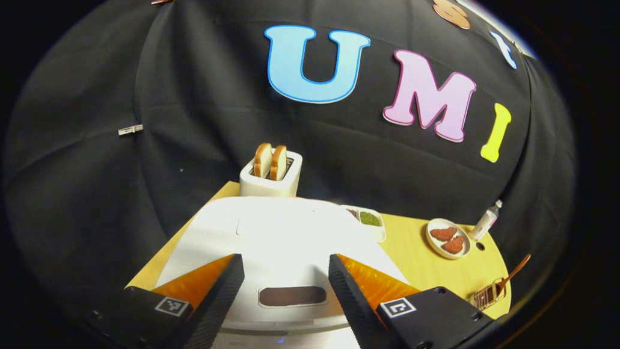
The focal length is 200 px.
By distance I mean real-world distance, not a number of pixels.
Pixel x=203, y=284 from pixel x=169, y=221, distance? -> Approx. 78.6 centimetres.
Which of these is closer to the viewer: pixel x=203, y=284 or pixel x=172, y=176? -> Pixel x=203, y=284.
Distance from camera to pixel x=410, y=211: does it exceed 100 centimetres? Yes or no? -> No.
